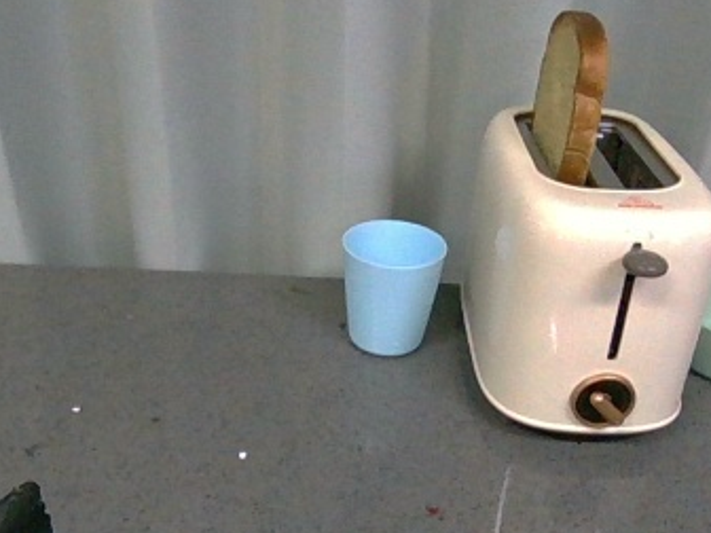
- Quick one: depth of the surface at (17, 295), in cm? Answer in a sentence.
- The surface at (17, 295) lies at roughly 71.0cm from the camera.
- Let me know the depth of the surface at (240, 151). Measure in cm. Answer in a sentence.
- In camera coordinates, the surface at (240, 151) has a depth of 71.0cm.
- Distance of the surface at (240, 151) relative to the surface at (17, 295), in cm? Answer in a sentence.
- From the surface at (17, 295) to the surface at (240, 151) it is 22.6cm.
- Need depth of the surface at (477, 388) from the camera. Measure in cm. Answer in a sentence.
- The distance between the camera and the surface at (477, 388) comes out to 61.4cm.
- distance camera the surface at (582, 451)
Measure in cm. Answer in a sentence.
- Along the camera's viewing axis, the surface at (582, 451) is 55.4cm out.
